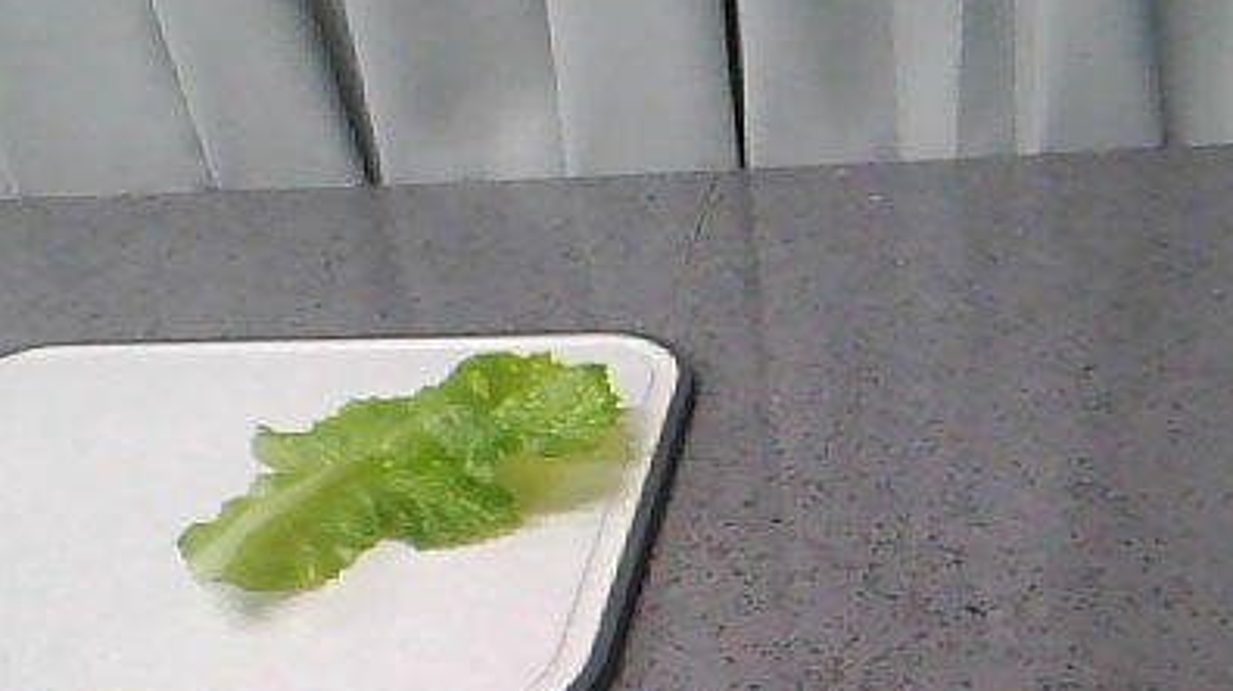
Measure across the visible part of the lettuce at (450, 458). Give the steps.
Actual size: about 14.9 cm
Opposite edges: (185, 550), (618, 400)
Size in the image = sqrt((618 - 185)^2 + (550 - 400)^2) = 458 px
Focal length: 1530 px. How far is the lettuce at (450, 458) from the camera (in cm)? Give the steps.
Distance = focal length * actual size / size in the image = 1530 * 14.9 / 458 = 49.8 cm
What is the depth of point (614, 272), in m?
0.679
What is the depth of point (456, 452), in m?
0.510
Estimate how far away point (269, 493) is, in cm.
49.8
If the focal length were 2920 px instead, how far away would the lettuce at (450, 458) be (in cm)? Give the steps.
Distance = focal length * actual size / size in the image = 2920 * 14.9 / 458 = 95.0 cm
